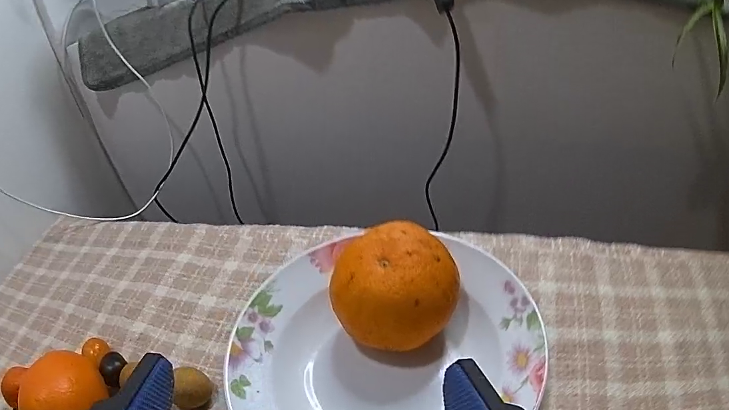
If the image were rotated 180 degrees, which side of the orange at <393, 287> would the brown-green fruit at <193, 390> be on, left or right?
right
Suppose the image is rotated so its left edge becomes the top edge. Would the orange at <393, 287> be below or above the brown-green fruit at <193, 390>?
below
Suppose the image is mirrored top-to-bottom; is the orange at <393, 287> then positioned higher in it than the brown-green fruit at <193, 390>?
no
